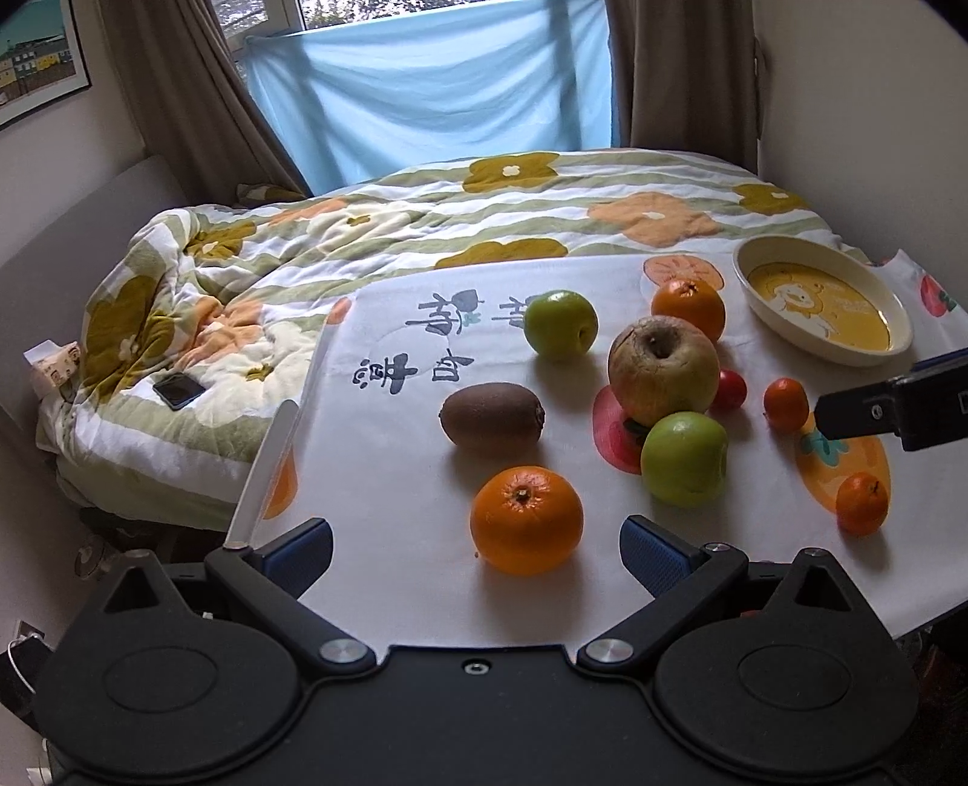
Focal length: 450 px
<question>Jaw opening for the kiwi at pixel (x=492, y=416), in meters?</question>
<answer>0.065</answer>
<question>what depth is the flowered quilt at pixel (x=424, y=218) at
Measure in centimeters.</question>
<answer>103.2</answer>
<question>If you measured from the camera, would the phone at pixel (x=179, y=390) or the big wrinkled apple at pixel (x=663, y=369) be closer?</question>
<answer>big wrinkled apple</answer>
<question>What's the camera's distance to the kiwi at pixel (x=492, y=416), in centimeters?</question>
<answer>27.4</answer>
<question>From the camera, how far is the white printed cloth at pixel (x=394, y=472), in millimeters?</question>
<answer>295</answer>
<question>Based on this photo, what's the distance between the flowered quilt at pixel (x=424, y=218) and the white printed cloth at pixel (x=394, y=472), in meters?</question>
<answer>0.912</answer>
